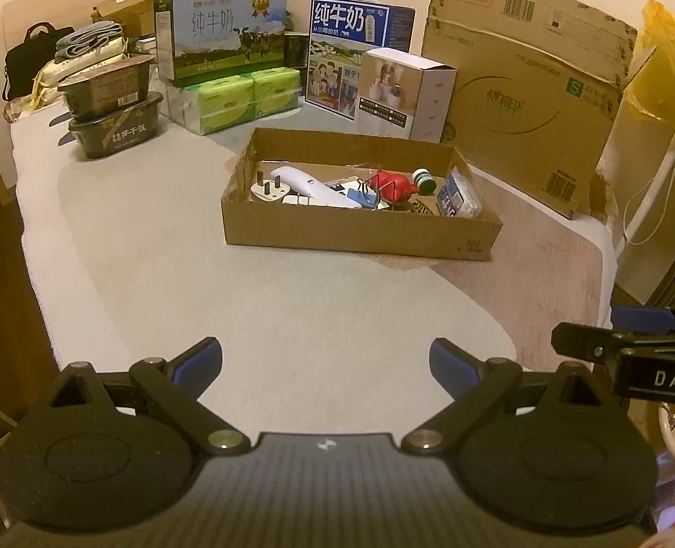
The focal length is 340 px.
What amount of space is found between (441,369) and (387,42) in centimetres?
65.2

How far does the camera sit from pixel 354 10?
1.792 ft

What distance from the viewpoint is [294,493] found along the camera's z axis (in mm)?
48

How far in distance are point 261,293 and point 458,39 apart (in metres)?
0.573

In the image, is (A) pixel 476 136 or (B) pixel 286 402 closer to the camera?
(B) pixel 286 402

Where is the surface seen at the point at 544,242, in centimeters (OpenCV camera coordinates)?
(33.6, -4.7, 47.8)

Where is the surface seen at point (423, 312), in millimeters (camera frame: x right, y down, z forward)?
(93, 42, 360)

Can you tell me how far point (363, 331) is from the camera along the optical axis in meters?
0.335

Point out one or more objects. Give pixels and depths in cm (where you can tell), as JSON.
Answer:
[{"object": "shallow cardboard box", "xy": [358, 237], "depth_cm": 39.1}, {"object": "red toy", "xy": [392, 186], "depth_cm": 45.9}, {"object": "white carton", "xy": [404, 95], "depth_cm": 51.5}, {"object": "small green-capped bottle", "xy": [424, 180], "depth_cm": 50.1}, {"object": "big cardboard box", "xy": [527, 88], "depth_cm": 46.6}, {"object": "clear packet", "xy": [459, 195]}]

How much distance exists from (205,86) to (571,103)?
680mm

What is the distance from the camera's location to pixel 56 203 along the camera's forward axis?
41.7 cm

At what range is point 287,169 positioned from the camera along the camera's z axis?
0.478 meters

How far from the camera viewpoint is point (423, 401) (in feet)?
0.943

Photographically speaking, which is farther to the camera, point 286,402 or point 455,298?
point 455,298

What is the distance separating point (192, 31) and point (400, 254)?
0.569m

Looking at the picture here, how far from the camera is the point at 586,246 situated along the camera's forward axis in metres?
0.486

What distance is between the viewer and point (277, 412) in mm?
267

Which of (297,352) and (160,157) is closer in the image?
(297,352)
